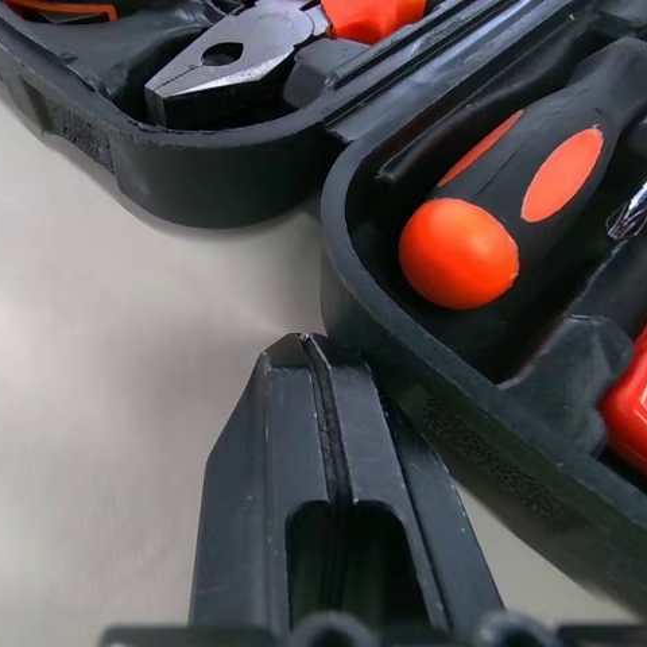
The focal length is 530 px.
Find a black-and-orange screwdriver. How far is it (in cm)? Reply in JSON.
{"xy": [496, 214], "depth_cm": 9.2}
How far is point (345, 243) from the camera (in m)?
0.08
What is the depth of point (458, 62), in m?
0.11
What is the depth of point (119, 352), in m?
0.10
